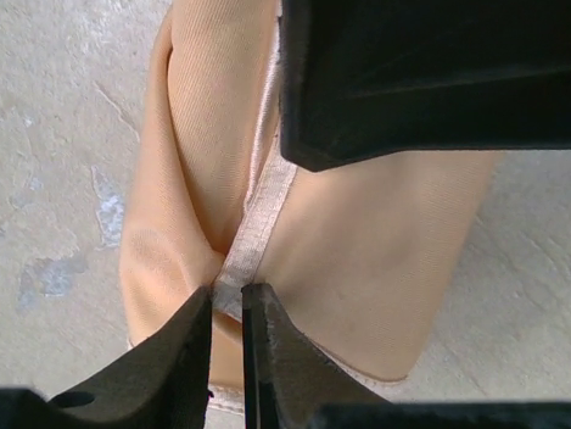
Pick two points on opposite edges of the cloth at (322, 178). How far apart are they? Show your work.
Physical size: about 9.1 cm
Edge pixels: (141, 134), (473, 215)
Apparent size = sqrt((473 - 141)^2 + (215 - 134)^2) = 342 px
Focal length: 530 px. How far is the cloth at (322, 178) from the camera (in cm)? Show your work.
Depth = focal length * physical size / apparent size = 530 * 9.1 / 342 = 14.1 cm
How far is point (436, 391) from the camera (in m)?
0.177
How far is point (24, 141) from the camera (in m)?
0.160
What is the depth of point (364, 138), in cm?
11.0
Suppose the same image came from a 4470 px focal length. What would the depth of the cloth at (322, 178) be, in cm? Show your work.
Depth = focal length * physical size / apparent size = 4470 * 9.1 / 342 = 118.9 cm
